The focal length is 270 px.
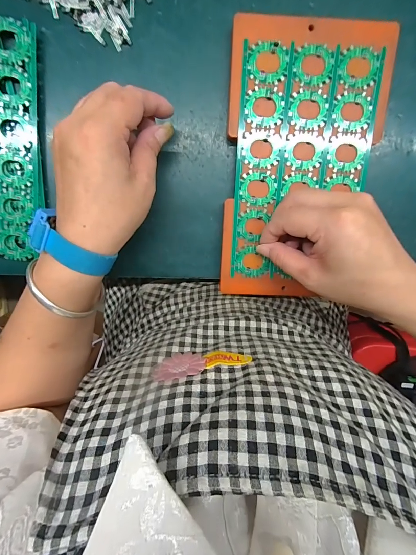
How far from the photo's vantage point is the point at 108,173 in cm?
17.2

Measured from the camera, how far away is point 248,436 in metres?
0.136

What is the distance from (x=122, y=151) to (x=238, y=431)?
182 millimetres

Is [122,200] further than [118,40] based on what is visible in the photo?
No

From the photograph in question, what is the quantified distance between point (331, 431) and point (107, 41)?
1.121 ft

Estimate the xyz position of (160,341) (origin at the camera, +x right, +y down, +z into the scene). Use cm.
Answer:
(-4.1, 5.6, 23.5)

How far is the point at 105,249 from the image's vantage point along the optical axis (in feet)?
0.639

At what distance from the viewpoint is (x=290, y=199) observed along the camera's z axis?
220mm

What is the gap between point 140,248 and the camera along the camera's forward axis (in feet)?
0.912

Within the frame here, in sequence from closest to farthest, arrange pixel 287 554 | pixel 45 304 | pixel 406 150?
pixel 287 554, pixel 45 304, pixel 406 150

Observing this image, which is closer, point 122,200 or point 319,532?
point 319,532

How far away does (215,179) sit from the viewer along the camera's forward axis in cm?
26.3

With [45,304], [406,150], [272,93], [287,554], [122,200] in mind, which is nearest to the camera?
[287,554]

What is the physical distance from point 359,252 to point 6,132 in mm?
314

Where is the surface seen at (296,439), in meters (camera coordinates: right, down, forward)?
(0.046, 0.083, 0.137)

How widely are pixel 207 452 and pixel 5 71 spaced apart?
1.093 feet

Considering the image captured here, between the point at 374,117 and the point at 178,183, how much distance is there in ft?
0.611

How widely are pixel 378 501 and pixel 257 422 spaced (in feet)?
0.206

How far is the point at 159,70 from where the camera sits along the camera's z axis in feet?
0.792

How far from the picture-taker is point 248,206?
0.254 meters

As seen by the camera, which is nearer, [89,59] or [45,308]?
[45,308]

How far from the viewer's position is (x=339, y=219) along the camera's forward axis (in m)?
0.177

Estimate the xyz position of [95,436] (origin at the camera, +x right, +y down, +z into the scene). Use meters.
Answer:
(-0.065, 0.092, 0.155)
